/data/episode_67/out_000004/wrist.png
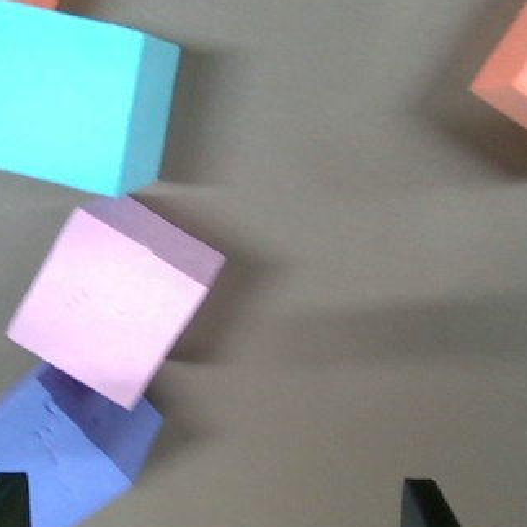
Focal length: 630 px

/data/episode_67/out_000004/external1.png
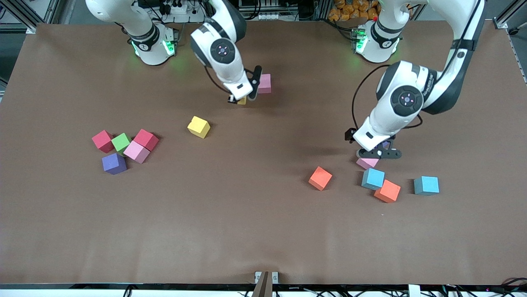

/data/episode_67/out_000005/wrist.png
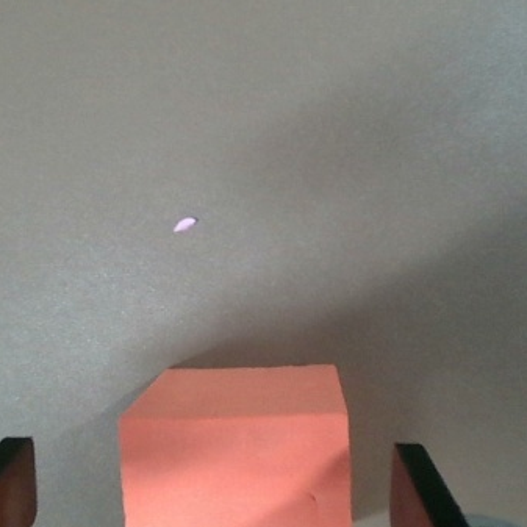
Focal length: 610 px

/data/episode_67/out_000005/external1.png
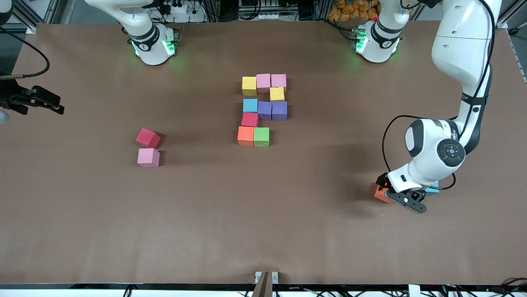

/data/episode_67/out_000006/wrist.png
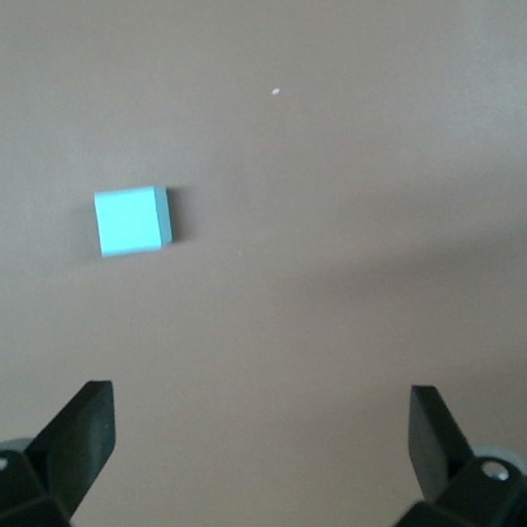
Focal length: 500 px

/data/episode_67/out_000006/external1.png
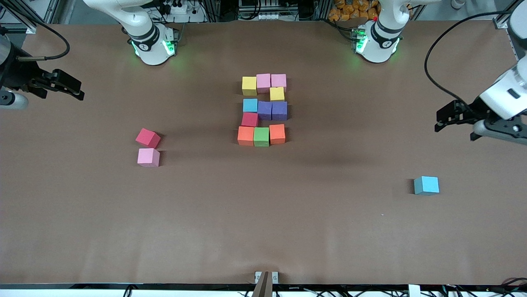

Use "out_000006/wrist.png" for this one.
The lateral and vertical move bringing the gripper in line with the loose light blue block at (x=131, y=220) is 15.0 cm to the left and 3.4 cm up.
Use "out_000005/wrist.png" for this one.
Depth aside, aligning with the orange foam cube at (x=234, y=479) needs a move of 0.5 cm to the right and 0.1 cm down.
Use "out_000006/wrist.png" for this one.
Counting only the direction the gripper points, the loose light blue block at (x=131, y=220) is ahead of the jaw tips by 33.1 cm.
